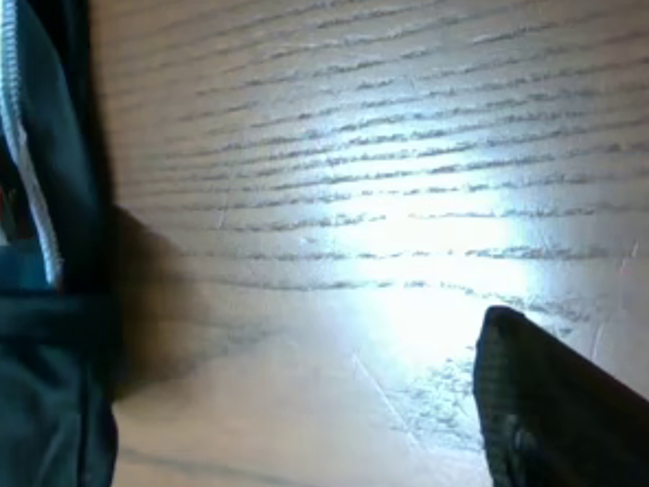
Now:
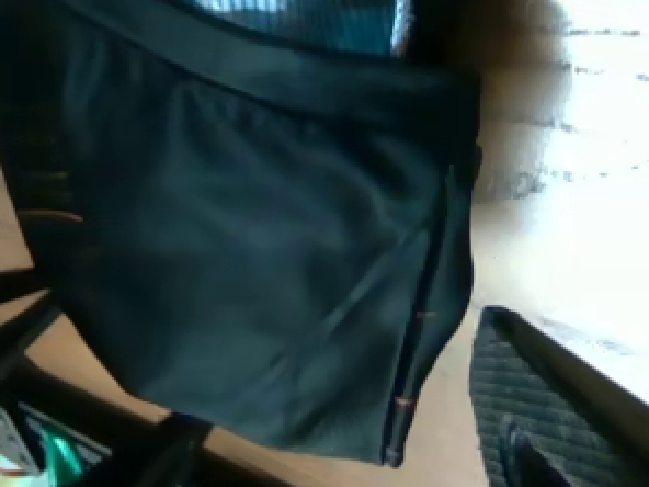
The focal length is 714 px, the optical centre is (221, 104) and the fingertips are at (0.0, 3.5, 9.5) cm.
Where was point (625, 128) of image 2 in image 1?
[237, 316]
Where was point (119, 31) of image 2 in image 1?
out of view
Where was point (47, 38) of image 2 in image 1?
out of view
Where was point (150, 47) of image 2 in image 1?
out of view
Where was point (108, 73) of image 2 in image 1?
out of view
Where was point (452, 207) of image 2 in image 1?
[92, 393]
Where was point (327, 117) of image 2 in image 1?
[8, 337]
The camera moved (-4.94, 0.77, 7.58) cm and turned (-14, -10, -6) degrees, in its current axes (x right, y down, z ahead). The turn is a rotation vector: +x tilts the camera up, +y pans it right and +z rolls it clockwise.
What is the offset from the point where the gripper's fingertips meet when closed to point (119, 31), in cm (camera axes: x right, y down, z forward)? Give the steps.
Match in image 1: out of view, so can't triangulate
Depth by eye: about 16.1 cm
Right of the camera = (x - centre x) * depth / focal length = (119 - 221) * 16.1 / 714 = -2.3 cm
Down from the camera = (y - centre y) * depth / focal length = (31 - 104) * 16.1 / 714 = -1.6 cm
Offset = (right, down, depth) - fingertips = (-2.3, -1.6, 16.1) - (0.0, 3.5, 9.5) = (-2.3, -5.1, 6.6) cm
Would the fingertips close on that exact spot? no
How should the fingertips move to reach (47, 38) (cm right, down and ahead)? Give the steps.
Match in image 1: out of view, so can't triangulate
Depth by eye: about 17.3 cm
Right of the camera = (x - centre x) * depth / focal length = (47 - 221) * 17.3 / 714 = -4.2 cm
Down from the camera = (y - centre y) * depth / focal length = (38 - 104) * 17.3 / 714 = -1.6 cm
Offset = (right, down, depth) - fingertips = (-4.2, -1.6, 17.3) - (0.0, 3.5, 9.5) = (-4.2, -5.1, 7.8) cm
Would the fingertips close on that exact spot? no
